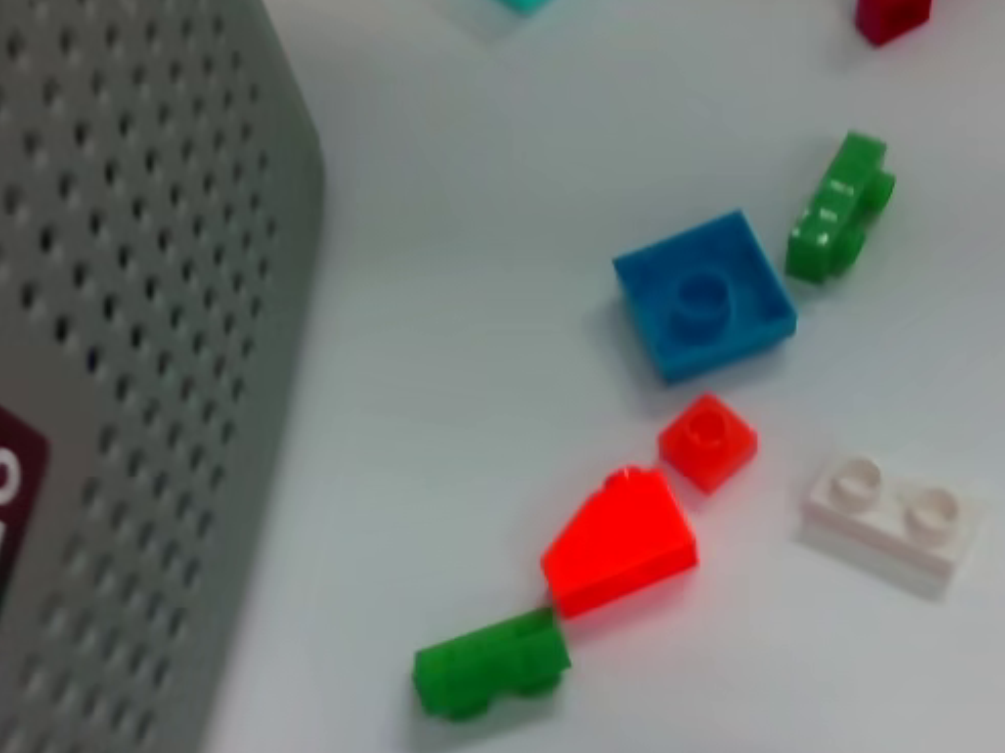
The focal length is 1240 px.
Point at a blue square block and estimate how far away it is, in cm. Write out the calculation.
Location: (707, 299)
Edges: (638, 325), (773, 271)
Size in the image = sqrt((773 - 638)^2 + (325 - 271)^2) = 145 px
Real size: about 3.2 cm
Distance = focal length * real size / size in the image = 1240 * 3.2 / 145 = 27.4 cm
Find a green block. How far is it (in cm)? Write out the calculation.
Location: (512, 657)
Edges: (417, 694), (563, 644)
Size in the image = sqrt((563 - 417)^2 + (694 - 644)^2) = 154 px
Real size: about 3.1 cm
Distance = focal length * real size / size in the image = 1240 * 3.1 / 154 = 25.0 cm
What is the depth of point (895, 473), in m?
0.259
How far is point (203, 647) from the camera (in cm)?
25.5
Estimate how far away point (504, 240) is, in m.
0.310
